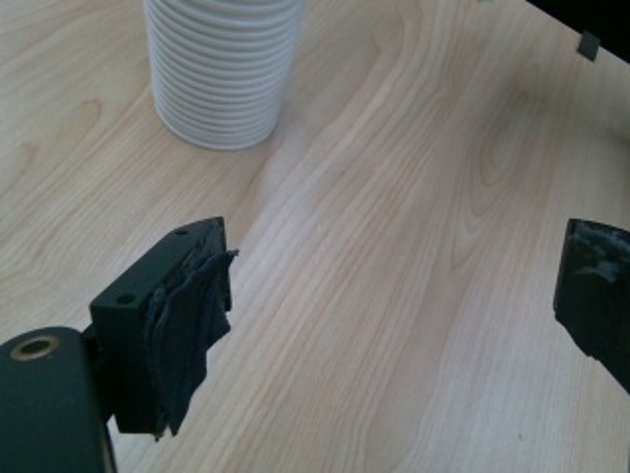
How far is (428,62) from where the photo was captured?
0.338m

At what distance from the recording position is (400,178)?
271 mm

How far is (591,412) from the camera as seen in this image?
0.222m

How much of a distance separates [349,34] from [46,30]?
20.0 centimetres

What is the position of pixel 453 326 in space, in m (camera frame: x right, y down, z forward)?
(0.076, 0.049, 0.229)

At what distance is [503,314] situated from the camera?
23.9 cm

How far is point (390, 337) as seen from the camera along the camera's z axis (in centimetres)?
21.7

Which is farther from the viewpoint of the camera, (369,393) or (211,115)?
(211,115)

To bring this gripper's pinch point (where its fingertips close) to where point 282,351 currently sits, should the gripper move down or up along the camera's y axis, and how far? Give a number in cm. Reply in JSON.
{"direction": "down", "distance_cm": 4.7}

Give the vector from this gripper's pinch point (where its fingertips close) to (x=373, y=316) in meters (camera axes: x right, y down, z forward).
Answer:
(0.012, 0.034, 0.109)

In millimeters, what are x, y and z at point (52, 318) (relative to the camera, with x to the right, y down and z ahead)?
(-110, 34, 189)

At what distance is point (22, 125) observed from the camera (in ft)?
0.755

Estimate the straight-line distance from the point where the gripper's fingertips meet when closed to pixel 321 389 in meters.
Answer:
0.108

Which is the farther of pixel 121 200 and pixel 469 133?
pixel 469 133

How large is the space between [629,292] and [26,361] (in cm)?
9.8

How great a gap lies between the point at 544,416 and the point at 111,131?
27.7 centimetres

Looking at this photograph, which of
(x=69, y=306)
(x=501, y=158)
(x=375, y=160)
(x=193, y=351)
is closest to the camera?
(x=193, y=351)

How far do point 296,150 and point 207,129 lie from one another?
0.178 feet

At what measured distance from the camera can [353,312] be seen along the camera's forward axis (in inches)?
8.65

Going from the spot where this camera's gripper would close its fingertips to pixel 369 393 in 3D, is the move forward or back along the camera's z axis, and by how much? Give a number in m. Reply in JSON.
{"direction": "forward", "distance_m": 0.089}

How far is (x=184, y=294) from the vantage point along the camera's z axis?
3.05 inches

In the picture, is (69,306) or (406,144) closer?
(69,306)

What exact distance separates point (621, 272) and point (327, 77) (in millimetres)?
262

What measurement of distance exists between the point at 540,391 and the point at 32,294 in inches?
9.87

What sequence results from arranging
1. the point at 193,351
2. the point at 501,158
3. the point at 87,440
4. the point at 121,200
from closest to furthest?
the point at 87,440 < the point at 193,351 < the point at 121,200 < the point at 501,158

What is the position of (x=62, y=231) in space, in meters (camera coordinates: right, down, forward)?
(-0.117, -0.002, 0.208)

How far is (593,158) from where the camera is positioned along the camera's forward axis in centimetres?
33.1
